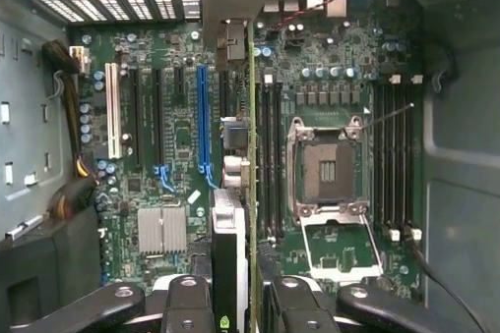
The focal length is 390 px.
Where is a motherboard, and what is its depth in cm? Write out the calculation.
Position in the image: (166, 125)
Edges: (83, 144), (420, 144)
Span in pixels = 420 - 83 = 337 px
True span: about 31.8 cm
Depth = focal length * true span / span in pixels = 390 * 31.8 / 337 = 36.8 cm
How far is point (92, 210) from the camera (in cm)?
33.6
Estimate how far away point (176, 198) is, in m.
0.37
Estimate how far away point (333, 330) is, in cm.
8.0
